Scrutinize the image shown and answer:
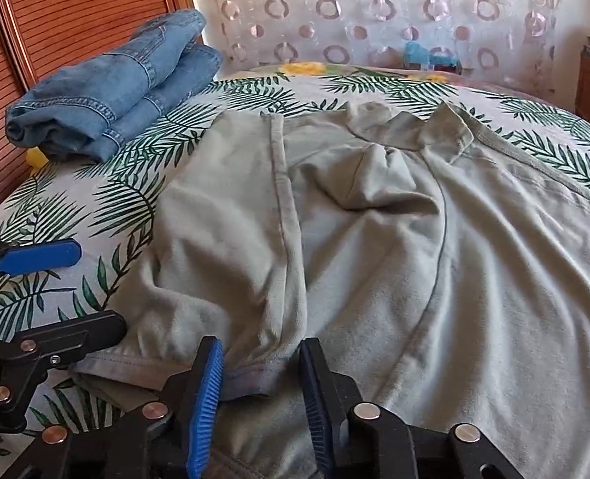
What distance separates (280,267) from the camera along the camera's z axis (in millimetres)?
151

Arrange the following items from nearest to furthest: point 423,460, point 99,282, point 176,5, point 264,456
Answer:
1. point 423,460
2. point 264,456
3. point 99,282
4. point 176,5

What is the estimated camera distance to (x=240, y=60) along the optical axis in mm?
2097

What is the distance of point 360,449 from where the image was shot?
0.223 ft

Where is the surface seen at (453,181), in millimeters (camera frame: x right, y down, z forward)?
(99, -37, 198)

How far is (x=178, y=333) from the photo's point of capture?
5.37 inches

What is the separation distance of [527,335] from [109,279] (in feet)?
0.758

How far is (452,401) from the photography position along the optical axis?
0.351ft

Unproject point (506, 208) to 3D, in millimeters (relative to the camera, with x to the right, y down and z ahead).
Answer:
(128, -21, 179)

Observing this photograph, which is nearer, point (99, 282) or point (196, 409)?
point (196, 409)

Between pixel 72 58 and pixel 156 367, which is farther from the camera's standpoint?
pixel 72 58

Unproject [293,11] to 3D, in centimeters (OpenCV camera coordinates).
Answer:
(3.1, -139.5, 176.5)

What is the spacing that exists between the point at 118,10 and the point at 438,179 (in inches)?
46.42

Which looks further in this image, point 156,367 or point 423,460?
point 156,367

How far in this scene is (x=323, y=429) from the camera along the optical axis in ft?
0.246

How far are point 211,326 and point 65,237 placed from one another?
0.182 metres

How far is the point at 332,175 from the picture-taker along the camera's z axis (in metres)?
0.202

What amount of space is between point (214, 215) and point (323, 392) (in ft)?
0.366

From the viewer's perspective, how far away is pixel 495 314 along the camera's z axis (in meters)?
0.133

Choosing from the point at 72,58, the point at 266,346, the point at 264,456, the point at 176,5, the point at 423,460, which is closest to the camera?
the point at 423,460

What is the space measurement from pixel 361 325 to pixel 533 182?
6.75 inches

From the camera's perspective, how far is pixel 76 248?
20.4 centimetres

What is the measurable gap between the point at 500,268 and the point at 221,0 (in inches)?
92.66
